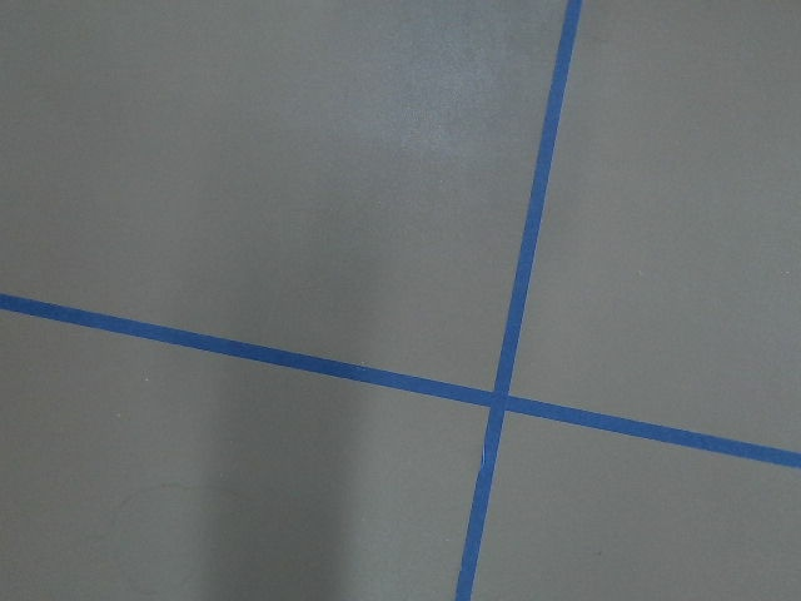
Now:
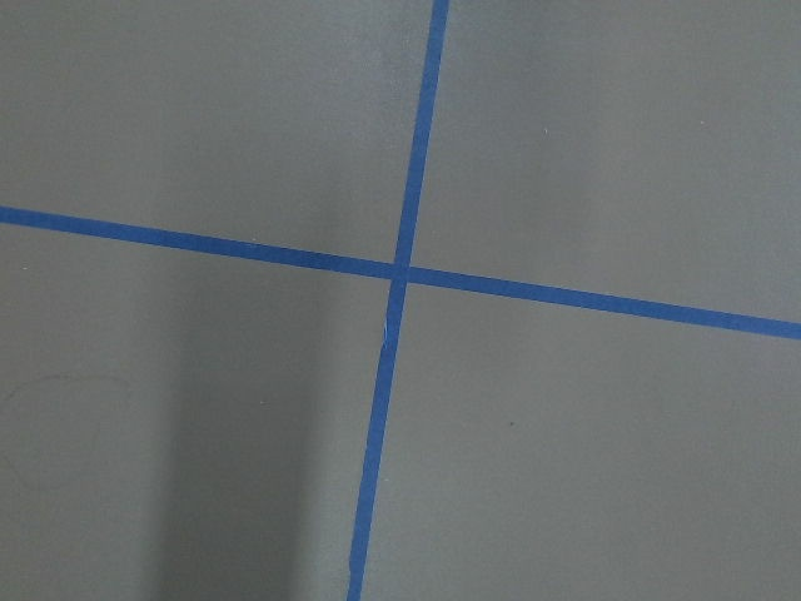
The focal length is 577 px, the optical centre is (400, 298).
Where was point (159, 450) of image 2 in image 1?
[263, 560]
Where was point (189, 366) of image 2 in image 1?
[296, 480]
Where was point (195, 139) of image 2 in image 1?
[314, 265]
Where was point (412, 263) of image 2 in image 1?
[511, 393]
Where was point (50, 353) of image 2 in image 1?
[166, 462]
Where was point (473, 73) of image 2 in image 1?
[575, 215]
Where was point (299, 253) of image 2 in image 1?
[405, 377]
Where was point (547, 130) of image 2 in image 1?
[642, 272]
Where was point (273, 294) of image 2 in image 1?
[379, 416]
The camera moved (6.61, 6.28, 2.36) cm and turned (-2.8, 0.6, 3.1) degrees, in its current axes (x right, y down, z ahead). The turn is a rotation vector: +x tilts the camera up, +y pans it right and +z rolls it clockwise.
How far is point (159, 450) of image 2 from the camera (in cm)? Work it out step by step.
In image 1: (263, 560)
Lens distortion: small
With the camera's turn undone = (263, 560) rotated by (2.8, -0.6, -3.1) degrees = (273, 534)
Parallax in x = 273 - 159 = 114 px
Pixels from centre = 273 - 400 = -127 px
Depth = (focal length · move right - pixels from centre · move ahead) / parallax = (577 · 6.61 - (-127) · 2.36) / 114 = (3813.97 - (-299.72)) / 114 = 4113.69 / 114 = 36.1 cm
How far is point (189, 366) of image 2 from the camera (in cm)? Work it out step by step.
In image 1: (296, 480)
Lens distortion: small
With the camera's turn undone = (296, 480) rotated by (2.8, -0.6, -3.1) degrees = (300, 455)
Parallax in x = 300 - 189 = 111 px
Pixels from centre = 300 - 400 = -100 px
Depth = (focal length · move right - pixels from centre · move ahead) / parallax = (577 · 6.61 - (-100) · 2.36) / 111 = (3813.97 - (-236)) / 111 = 4049.97 / 111 = 36.5 cm
